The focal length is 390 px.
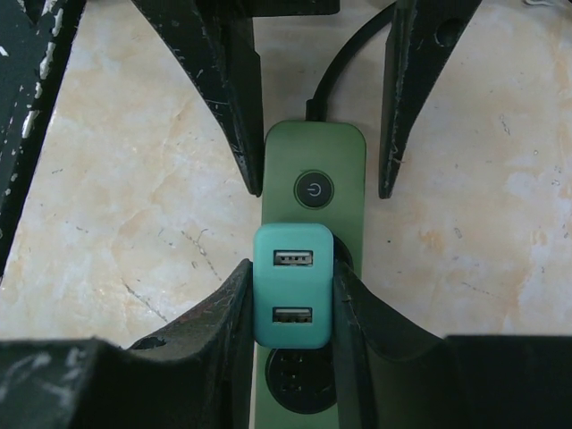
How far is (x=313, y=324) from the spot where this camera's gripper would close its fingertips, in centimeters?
3.1

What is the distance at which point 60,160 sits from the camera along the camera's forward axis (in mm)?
206

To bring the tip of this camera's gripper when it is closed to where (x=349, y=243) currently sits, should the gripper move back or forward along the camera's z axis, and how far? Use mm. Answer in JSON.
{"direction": "forward", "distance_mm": 19}

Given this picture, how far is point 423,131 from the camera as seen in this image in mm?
198

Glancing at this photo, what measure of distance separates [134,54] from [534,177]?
220 millimetres

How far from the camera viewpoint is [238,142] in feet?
0.506

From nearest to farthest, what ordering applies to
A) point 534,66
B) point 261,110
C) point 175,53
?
point 175,53 → point 261,110 → point 534,66

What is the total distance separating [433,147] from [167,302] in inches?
6.28

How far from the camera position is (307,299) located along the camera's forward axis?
0.397ft

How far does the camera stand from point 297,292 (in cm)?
12.1

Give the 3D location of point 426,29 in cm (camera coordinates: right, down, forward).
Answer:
(4.1, -5.3, 10.9)

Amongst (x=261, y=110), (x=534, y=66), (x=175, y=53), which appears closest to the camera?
(x=175, y=53)

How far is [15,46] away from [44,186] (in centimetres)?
7.3

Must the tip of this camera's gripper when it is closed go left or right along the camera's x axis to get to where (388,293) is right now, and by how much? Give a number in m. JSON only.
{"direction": "right", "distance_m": 0.048}

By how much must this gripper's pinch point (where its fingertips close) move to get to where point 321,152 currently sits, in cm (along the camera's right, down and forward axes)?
(1.1, -4.9, 2.0)

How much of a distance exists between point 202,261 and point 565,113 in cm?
20.6

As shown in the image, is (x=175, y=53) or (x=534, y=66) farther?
(x=534, y=66)

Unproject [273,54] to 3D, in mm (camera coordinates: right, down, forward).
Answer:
(-7, -83, 202)

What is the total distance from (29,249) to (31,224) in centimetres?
1.3

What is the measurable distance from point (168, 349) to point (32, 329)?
0.580ft

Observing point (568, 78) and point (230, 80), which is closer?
point (230, 80)

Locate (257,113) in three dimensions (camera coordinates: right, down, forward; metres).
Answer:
(-0.012, -0.044, 0.168)

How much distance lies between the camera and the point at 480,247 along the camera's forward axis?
196 millimetres

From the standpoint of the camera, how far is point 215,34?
0.402 ft

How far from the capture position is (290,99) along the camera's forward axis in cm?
20.1

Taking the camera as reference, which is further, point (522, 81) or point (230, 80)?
point (522, 81)

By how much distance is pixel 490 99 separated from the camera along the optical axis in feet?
0.647
